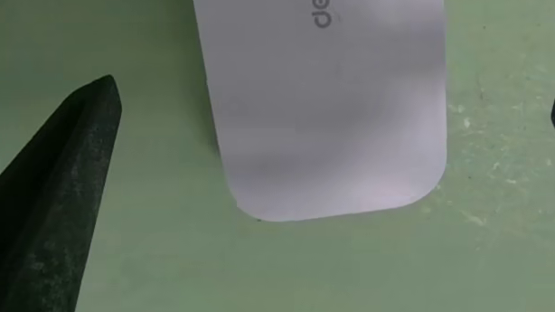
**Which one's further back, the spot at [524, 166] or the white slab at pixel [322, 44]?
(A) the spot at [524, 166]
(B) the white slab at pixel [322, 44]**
A

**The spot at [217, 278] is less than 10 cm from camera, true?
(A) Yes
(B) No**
B

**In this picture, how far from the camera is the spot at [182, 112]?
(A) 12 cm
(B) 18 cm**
B

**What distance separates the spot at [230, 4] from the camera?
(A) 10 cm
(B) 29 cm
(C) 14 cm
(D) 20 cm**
C

